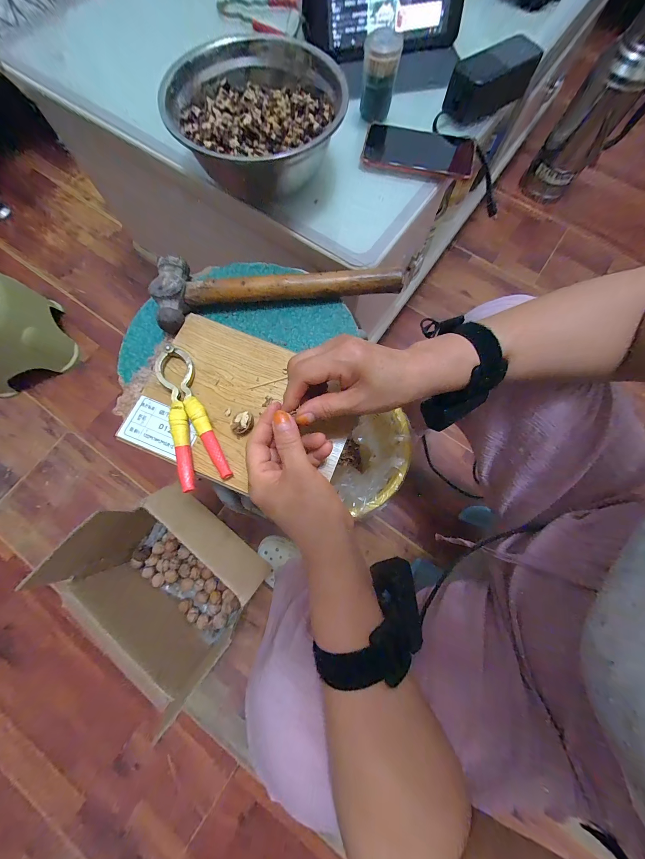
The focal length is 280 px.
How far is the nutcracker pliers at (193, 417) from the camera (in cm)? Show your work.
Edges: (179, 348), (222, 480)
Real span parallel to the image plane ≈ 14.8 cm
Span in the image = sqrt((222 - 179)^2 + (480 - 348)^2) = 139 px
Depth = focal length * real span / span in the image = 280 * 14.8 / 139 = 29.8 cm
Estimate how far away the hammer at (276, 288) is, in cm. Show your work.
Edges: (156, 275), (400, 291)
Real span parallel to the image plane ≈ 29.9 cm
Span in the image = sqrt((400 - 156)^2 + (291 - 275)^2) = 245 px
Depth = focal length * real span / span in the image = 280 * 29.9 / 245 = 34.2 cm
